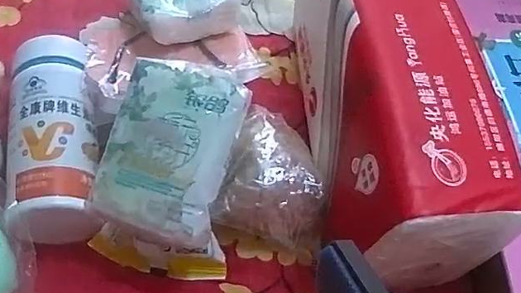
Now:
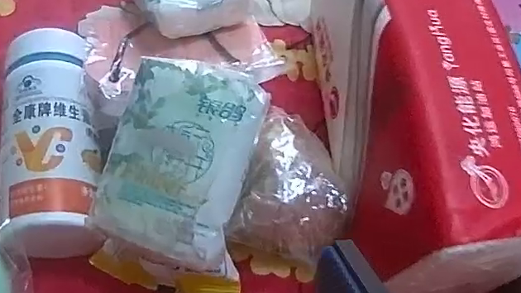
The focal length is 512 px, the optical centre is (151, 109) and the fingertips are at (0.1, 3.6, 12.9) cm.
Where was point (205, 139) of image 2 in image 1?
[192, 128]
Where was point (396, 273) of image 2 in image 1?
[366, 249]
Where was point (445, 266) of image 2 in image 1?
[408, 238]
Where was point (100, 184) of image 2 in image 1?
[98, 172]
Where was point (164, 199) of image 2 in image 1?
[155, 182]
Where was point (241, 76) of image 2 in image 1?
[225, 74]
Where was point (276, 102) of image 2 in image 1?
[259, 100]
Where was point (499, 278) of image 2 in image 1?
[468, 259]
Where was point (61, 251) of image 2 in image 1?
[62, 236]
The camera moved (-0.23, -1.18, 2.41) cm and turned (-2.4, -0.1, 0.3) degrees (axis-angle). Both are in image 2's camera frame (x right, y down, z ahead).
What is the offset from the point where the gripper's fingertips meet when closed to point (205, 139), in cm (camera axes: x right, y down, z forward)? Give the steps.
Same point in image 1: (192, 128)
Lens distortion: small
Without the rotation = (192, 128) rotated by (2.4, 0.1, -0.3) degrees = (193, 106)
Parallax in y = 106 - 139 = -33 px
Pixels from centre = 106 - 109 = -3 px
Depth = (focal length * move down - pixels from centre * move ahead) / parallax = (512 * (-1.18) - (-3) * 2.41) / (-33) = (-604.16 - (-7.23)) / (-33) = -596.93 / (-33) = 18.1 cm
Right of the camera = (x - centre x) * depth / focal length = (205 - 151) * 18.1 / 512 = 1.9 cm
Down from the camera = (y - centre y) * depth / focal length = (139 - 109) * 18.1 / 512 = 1.1 cm
From the fingertips = (right, down, depth) - fingertips = (1.9, 1.1, 18.1) - (0.1, 3.6, 12.9) = (1.8, -2.5, 5.2) cm
Between the fingers? no
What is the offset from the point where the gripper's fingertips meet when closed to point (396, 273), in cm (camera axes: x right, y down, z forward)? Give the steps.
Same point in image 1: (366, 249)
Lens distortion: too large to triangulate
Depth by eye ~ 16.3 cm
Right of the camera ~ 8.9 cm
Down from the camera ~ 5.9 cm
From the fingertips = (right, down, depth) - fingertips = (8.9, 5.9, 16.3) - (0.1, 3.6, 12.9) = (8.8, 2.3, 3.4) cm
Between the fingers? no
